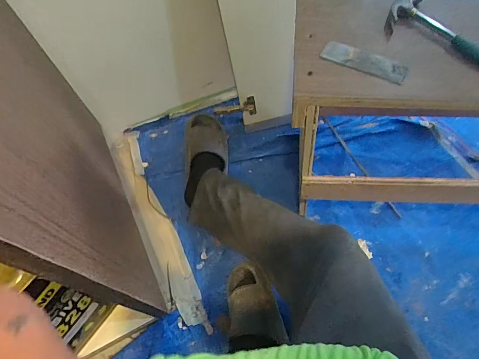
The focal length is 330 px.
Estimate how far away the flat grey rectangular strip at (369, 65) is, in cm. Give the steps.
Endpoints: (323, 47), (406, 76)
Actual span ≈ 13.7 cm
Apparent span = sqrt((406 - 323)^2 + (76 - 47)^2) = 88 px
Depth = focal length * actual span / apparent span = 330 * 13.7 / 88 = 51.4 cm
